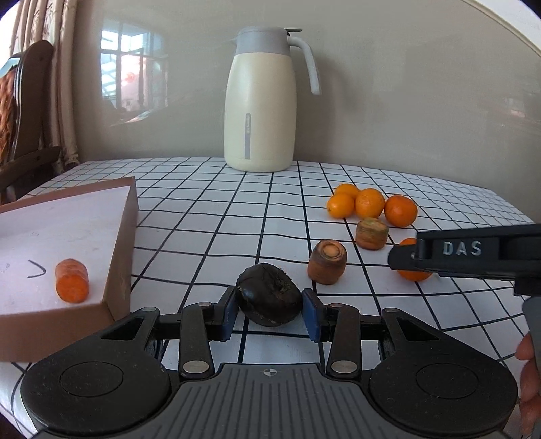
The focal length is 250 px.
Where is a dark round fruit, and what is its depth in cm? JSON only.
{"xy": [269, 298], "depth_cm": 13.0}
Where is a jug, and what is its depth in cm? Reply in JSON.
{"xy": [260, 116], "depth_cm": 38.5}
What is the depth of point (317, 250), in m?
0.19
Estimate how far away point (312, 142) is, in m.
0.53
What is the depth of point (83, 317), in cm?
9.7
